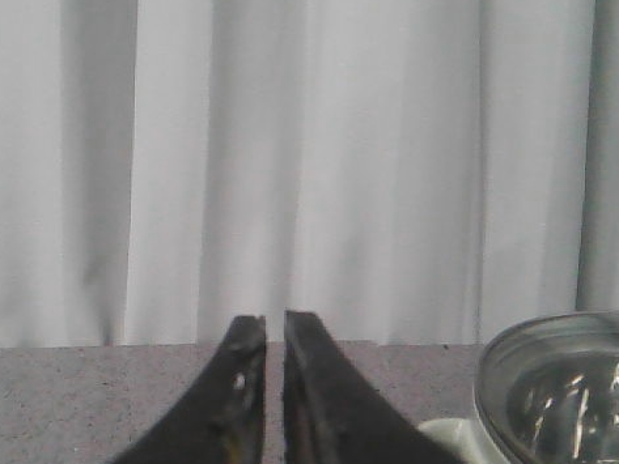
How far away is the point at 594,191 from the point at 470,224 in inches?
6.19

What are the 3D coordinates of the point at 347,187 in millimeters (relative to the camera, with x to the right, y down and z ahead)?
(39, -46, 661)

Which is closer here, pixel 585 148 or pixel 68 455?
pixel 68 455

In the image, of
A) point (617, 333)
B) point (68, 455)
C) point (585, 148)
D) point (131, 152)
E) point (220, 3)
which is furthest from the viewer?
point (585, 148)

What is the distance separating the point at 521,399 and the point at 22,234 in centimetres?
49.6

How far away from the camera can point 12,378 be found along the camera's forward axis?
609 millimetres

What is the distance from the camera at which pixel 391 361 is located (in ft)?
2.21

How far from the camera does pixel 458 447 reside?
1.054 ft

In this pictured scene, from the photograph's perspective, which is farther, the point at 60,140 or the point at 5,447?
the point at 60,140

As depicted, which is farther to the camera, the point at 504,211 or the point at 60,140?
the point at 504,211

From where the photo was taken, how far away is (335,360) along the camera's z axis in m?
0.10

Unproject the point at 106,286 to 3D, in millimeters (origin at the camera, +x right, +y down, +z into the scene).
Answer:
(-215, 58, 678)

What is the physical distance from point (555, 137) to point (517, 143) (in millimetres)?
36

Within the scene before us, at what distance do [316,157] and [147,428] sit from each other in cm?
30.5

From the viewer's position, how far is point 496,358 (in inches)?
14.88

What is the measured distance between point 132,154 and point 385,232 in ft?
0.89

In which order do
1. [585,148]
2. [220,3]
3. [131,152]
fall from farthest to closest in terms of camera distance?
1. [585,148]
2. [131,152]
3. [220,3]

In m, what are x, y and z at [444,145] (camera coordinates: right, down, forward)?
(0.133, -0.086, 0.643)

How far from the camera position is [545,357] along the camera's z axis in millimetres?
397

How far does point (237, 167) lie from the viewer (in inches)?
25.93

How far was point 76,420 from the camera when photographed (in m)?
0.55

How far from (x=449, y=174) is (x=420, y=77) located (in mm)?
102

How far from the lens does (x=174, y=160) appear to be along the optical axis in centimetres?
63.3
